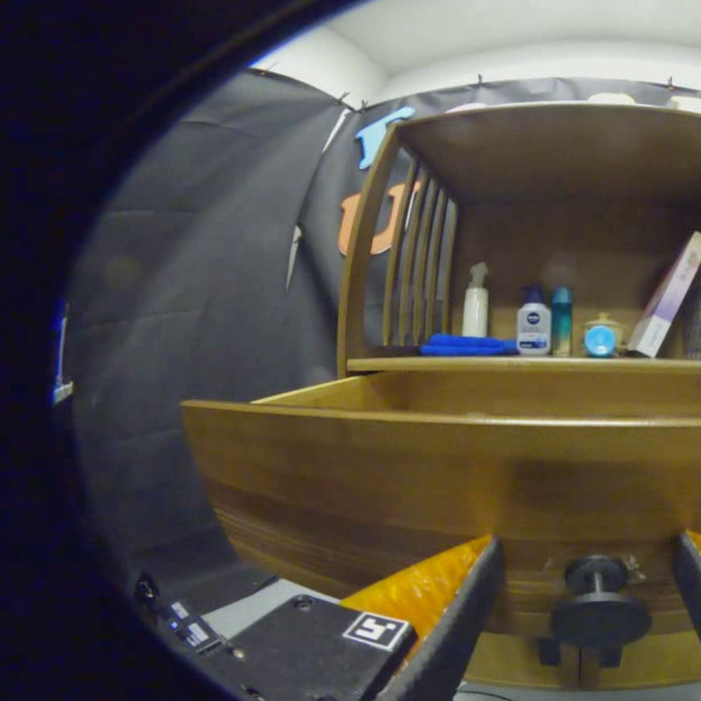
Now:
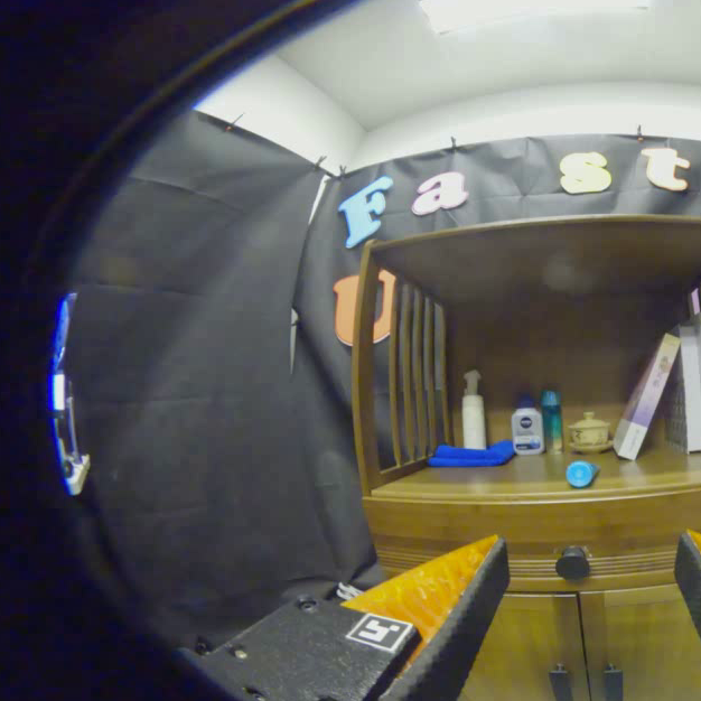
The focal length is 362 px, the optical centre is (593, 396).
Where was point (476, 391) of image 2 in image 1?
[481, 284]
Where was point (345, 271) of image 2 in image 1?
[354, 189]
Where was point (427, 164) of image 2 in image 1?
[450, 97]
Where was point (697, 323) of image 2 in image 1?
out of view
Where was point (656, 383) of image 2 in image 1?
[683, 278]
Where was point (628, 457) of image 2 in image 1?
[647, 353]
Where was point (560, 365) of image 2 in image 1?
[575, 269]
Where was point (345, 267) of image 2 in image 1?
[355, 186]
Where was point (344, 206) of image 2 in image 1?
[361, 133]
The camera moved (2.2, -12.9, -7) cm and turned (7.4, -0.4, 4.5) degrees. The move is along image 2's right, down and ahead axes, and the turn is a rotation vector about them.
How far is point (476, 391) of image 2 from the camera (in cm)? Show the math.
Same point in image 1: (481, 284)
Lens distortion: too large to triangulate
Depth ≈ 74.5 cm
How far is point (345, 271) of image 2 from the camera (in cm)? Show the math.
Same point in image 1: (354, 189)
Lens distortion: too large to triangulate
Depth ≈ 101.3 cm
